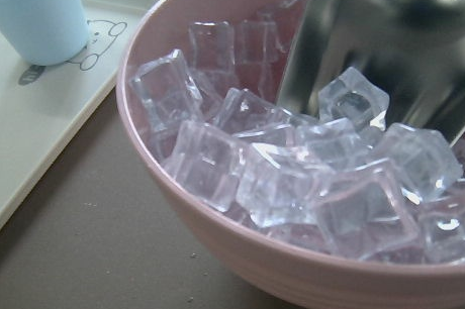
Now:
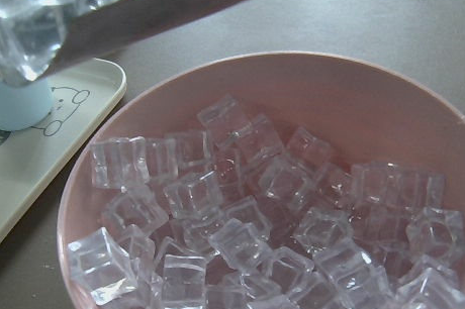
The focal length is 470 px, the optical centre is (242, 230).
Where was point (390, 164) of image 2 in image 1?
moved
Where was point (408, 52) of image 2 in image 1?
out of view
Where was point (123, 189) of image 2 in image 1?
moved
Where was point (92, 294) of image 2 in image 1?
moved
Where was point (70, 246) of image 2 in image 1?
moved
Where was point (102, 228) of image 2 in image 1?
moved
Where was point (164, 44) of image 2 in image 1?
out of view
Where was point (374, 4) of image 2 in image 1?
out of view
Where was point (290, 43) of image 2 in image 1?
out of view
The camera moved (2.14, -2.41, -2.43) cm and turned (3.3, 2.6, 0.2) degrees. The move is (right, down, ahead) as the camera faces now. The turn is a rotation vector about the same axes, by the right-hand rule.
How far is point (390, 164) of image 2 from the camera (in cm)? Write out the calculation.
Match in image 1: it moved, so can't triangulate
Depth by eye: about 26.0 cm
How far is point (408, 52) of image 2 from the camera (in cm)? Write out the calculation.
Match in image 1: out of view, so can't triangulate
Depth by eye: about 40.4 cm
